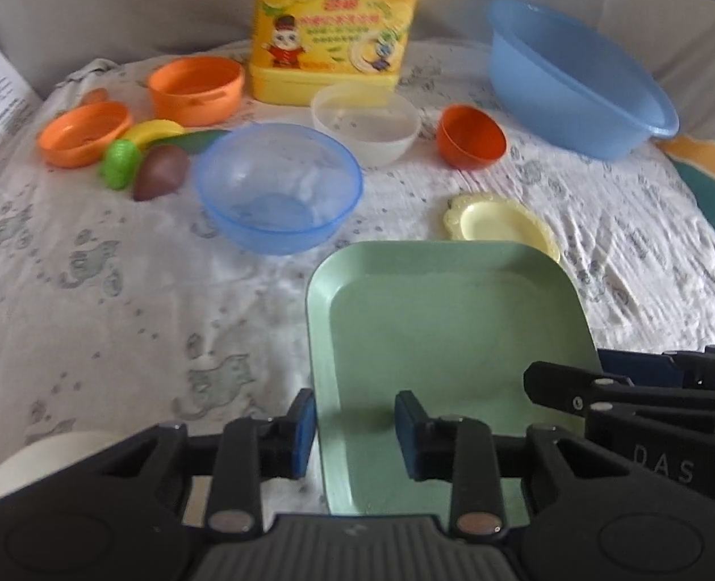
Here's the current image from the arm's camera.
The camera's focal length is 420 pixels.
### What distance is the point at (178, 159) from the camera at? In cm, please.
I'd say 29.2 cm.

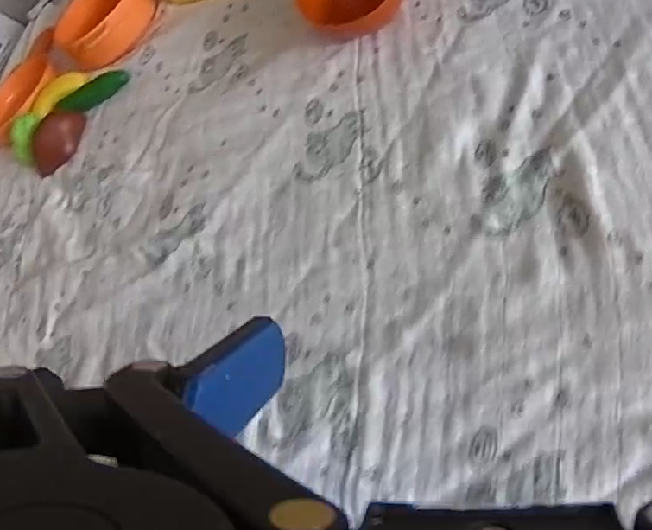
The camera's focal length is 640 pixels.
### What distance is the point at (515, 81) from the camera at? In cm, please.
I'd say 29.3 cm.

